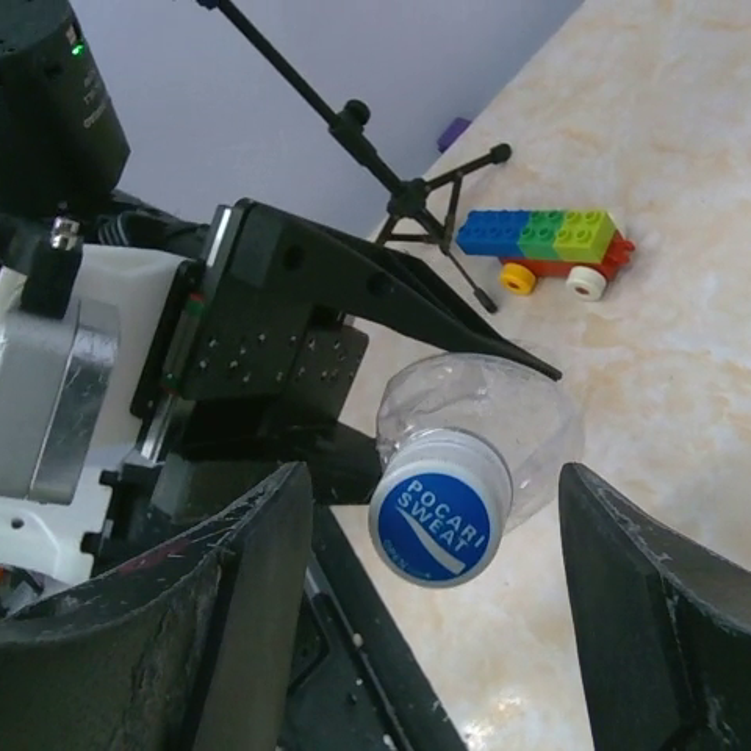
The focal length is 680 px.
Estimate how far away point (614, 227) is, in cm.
48.0
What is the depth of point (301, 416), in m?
0.257
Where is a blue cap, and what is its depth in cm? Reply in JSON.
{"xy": [432, 528], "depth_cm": 14.4}
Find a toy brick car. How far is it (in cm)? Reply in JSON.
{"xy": [548, 243], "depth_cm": 48.7}
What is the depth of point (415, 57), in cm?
71.8
